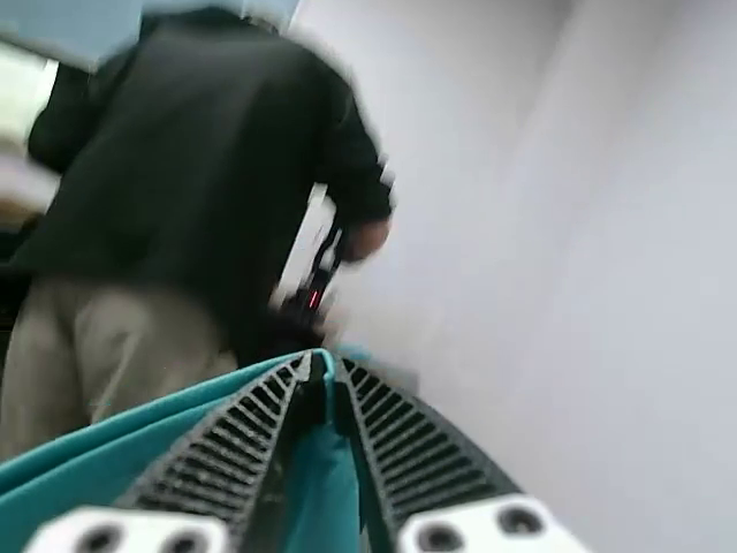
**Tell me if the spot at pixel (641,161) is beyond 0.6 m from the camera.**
Yes.

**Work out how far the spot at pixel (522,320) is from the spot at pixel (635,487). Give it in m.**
0.56

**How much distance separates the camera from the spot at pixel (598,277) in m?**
1.28

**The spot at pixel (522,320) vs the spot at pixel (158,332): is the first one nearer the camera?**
No.

